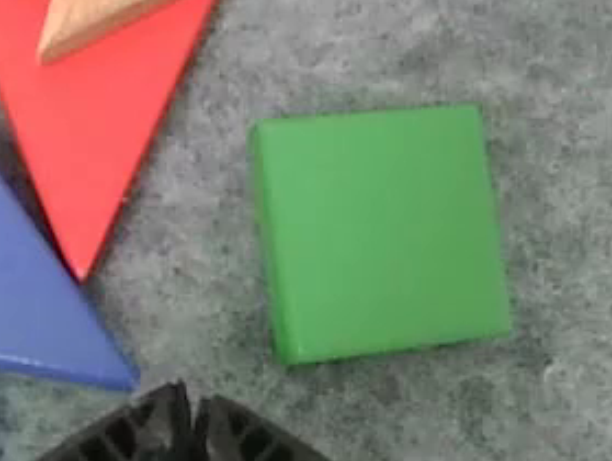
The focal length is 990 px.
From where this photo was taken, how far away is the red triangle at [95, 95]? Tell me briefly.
About 13.8 centimeters from the camera.

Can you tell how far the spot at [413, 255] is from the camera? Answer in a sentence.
The spot at [413, 255] sits about 14.1 centimeters away.

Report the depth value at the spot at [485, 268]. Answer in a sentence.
The depth is 14.4 centimeters.

